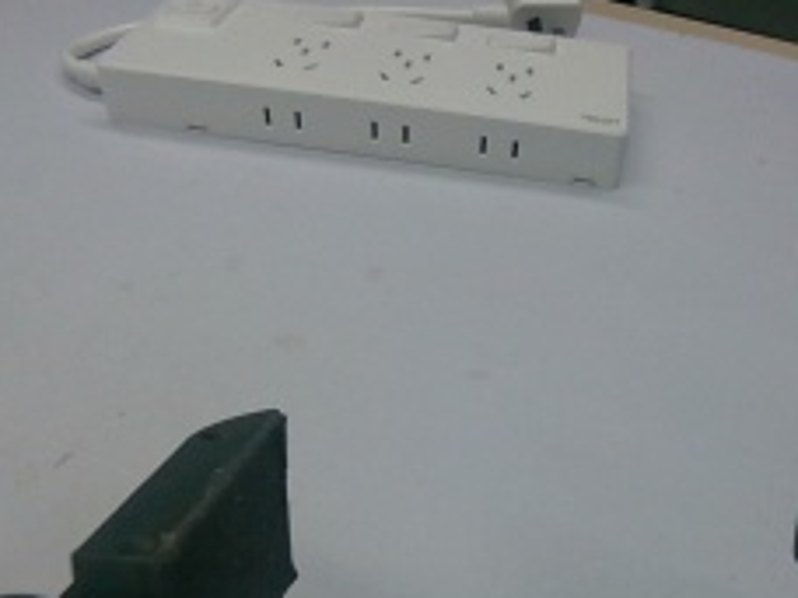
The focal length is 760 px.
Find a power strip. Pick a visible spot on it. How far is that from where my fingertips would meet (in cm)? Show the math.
Where the fingertips would meet: at (534, 456), depth ≈ 11.2 cm
Power strip: at (334, 78), depth ≈ 30.3 cm
Forward = object depth − fingertip depth = 30.3 − 11.2 = 19.1 cm
Right of the fingertips ≈ -6.5 cm
Down from the fingertips ≈ -13.9 cm
Straight-line distance = √(forward² + right² + down²) = √(19.1² + (-6.5)² + (-13.9)²) = 24.5 cm
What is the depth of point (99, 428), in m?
0.203
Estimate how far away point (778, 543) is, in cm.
19.2
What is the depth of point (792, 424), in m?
0.221
